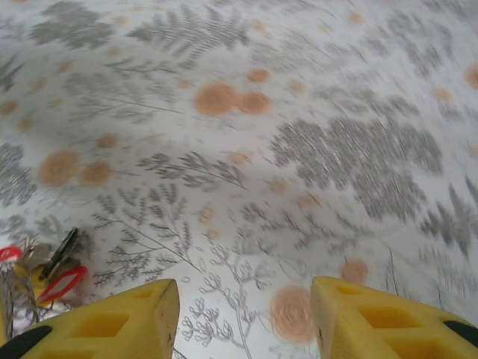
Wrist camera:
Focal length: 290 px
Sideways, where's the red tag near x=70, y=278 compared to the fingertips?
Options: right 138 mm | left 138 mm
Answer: left 138 mm
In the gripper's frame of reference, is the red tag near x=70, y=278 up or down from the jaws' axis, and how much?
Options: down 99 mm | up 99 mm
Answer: down 99 mm
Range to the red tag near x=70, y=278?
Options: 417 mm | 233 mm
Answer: 233 mm
